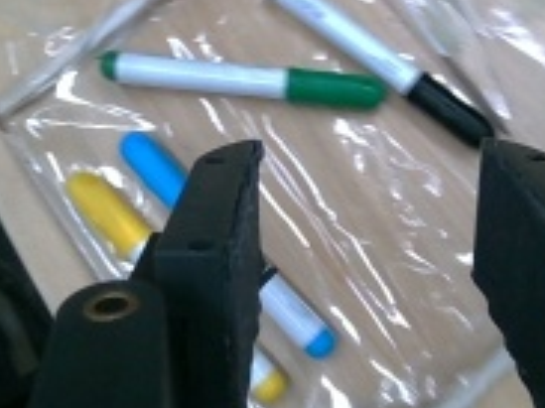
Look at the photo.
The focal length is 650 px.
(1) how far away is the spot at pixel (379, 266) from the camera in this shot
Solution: 11.7in
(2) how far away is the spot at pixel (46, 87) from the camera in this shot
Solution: 12.8in
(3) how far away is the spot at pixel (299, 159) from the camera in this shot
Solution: 12.1in
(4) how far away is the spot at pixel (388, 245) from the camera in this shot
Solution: 11.7in
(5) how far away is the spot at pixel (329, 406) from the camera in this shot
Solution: 11.4in
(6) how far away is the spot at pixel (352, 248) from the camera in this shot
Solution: 11.8in
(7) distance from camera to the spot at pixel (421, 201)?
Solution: 11.8in
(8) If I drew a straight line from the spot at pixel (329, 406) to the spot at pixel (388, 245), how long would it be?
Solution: 3.0in
